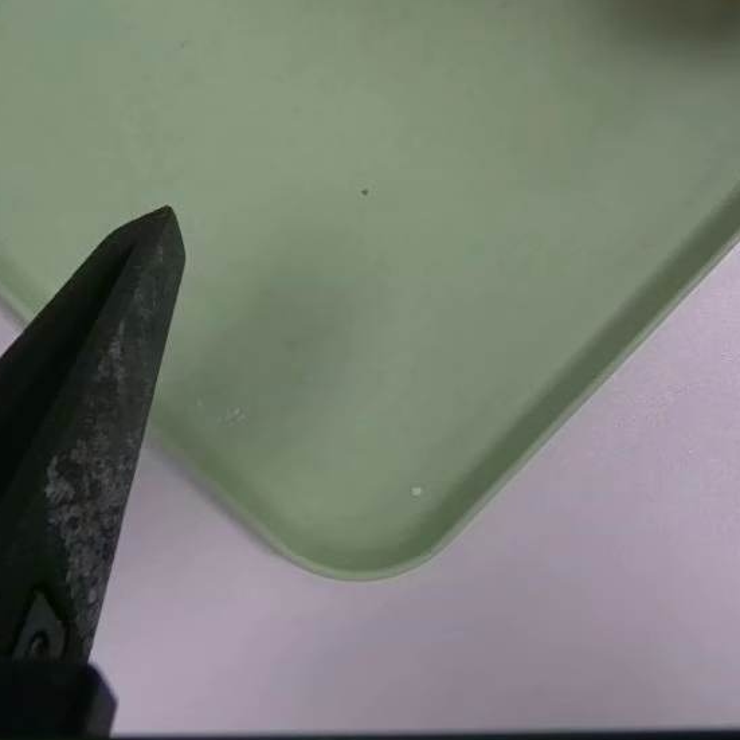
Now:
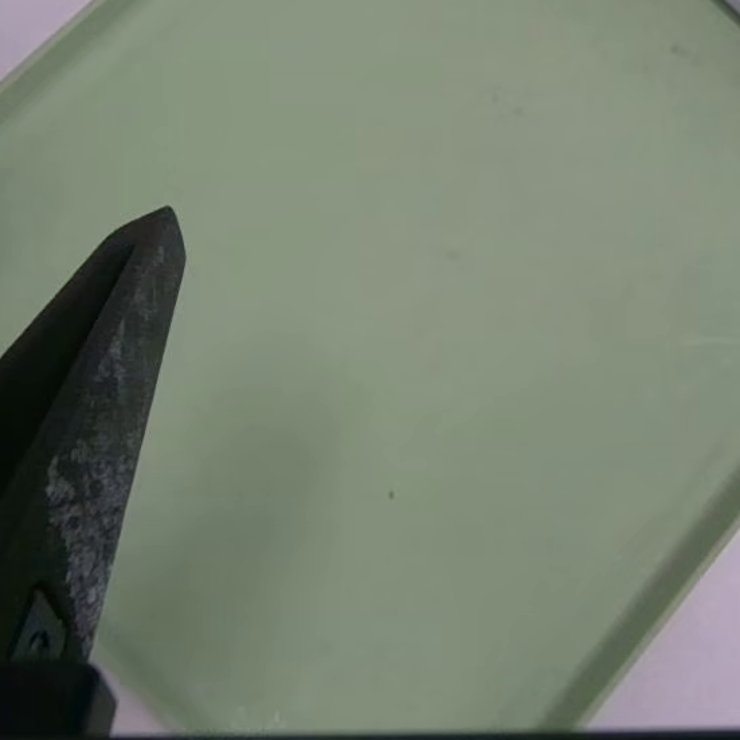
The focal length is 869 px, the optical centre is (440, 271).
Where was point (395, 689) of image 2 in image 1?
[358, 386]
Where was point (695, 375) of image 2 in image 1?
[700, 82]
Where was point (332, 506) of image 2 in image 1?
[296, 197]
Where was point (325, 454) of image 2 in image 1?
[290, 140]
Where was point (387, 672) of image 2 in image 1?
[350, 368]
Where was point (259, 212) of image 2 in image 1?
out of view
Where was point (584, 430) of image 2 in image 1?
[575, 133]
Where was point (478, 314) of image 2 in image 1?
out of view
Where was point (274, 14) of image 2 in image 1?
out of view
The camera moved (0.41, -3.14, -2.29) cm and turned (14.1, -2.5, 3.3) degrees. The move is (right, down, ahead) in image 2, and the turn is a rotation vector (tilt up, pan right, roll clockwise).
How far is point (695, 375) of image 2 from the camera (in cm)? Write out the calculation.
In image 1: (700, 82)
Lens distortion: small
Without the rotation = (700, 82) rotated by (-14.1, 2.5, -3.3) degrees = (730, 282)
Shift in y = 282 - 375 = -93 px
Pixels from centre = 282 - 271 = 11 px
Depth = (focal length × move down - pixels from centre × move ahead) / shift = (869 × (-3.14) - 11 × (-2.29)) / (-93) = (-2728.66 - (-25.19)) / (-93) = -2703.47 / (-93) = 29.1 cm
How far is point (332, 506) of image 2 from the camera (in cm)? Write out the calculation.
In image 1: (296, 197)
Lens distortion: small
Without the rotation = (296, 197) rotated by (-14.1, 2.5, -3.3) degrees = (336, 419)
Shift in y = 419 - 506 = -87 px
Pixels from centre = 419 - 271 = 148 px
Depth = (focal length × move down - pixels from centre × move ahead) / shift = (869 × (-3.14) - 148 × (-2.29)) / (-87) = (-2728.66 - (-338.92)) / (-87) = -2389.74 / (-87) = 27.5 cm
